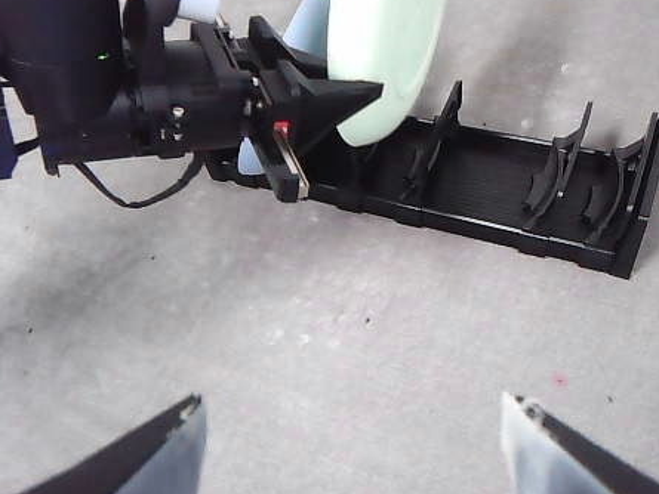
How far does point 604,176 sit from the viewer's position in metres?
0.569

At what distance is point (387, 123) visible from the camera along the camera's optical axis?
0.507m

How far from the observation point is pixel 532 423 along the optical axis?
0.377 feet

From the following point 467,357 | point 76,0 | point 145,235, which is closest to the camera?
point 76,0

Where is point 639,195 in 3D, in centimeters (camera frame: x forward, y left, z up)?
(48.6, -22.9, 3.8)

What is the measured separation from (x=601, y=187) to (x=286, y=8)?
43.1 cm

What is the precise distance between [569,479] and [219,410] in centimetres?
45.2

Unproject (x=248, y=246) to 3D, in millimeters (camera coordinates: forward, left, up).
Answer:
(613, 74, 0)

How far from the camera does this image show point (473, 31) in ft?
2.369

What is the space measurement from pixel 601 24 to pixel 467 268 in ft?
1.075

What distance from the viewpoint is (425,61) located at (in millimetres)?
518

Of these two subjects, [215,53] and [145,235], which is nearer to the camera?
[215,53]

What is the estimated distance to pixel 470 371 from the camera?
19.88 inches

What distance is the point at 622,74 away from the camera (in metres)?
0.649

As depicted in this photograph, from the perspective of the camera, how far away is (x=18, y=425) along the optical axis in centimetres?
55.0

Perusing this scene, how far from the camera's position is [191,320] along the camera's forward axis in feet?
1.894

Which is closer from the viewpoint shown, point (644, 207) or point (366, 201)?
point (644, 207)

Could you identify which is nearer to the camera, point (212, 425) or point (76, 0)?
point (76, 0)

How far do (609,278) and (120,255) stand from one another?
432 mm

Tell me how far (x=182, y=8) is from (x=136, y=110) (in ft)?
0.205

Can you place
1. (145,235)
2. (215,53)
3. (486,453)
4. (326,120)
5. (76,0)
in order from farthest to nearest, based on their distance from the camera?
(145,235) > (486,453) > (326,120) > (215,53) > (76,0)

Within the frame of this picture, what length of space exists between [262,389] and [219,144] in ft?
0.678

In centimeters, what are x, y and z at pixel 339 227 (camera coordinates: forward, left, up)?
(60.6, -0.9, 1.8)
